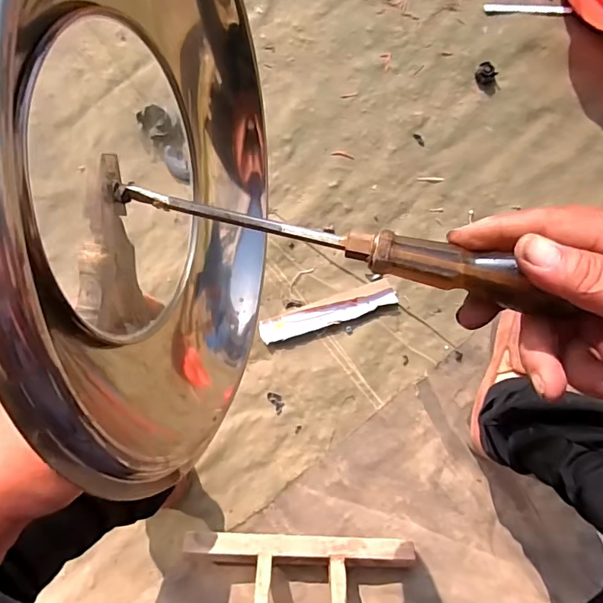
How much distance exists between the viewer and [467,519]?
0.692m

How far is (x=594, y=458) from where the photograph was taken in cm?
43.1

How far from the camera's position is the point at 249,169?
1.068 ft

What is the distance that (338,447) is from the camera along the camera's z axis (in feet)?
2.277

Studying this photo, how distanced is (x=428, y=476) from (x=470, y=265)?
0.558 meters

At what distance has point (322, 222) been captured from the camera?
2.274 ft

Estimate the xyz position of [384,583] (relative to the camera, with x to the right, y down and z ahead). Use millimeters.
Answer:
(120, 404, 688)

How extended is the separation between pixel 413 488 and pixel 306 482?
157 mm

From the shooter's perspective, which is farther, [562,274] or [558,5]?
[558,5]

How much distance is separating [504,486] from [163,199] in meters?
0.674

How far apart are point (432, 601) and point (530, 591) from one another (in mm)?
144

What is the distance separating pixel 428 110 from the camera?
691 mm

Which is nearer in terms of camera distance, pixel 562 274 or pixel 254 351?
pixel 562 274

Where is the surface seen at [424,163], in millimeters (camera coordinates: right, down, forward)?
(186, -208, 695)

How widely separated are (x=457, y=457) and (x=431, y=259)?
0.571 meters

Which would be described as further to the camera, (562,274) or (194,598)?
(194,598)

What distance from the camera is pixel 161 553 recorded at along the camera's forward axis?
70.3 centimetres

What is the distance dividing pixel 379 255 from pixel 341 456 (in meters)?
0.528

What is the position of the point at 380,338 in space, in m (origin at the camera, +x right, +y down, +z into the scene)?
(0.117, 0.054, 0.701)

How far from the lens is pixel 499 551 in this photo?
0.697 meters

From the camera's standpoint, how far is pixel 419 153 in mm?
692
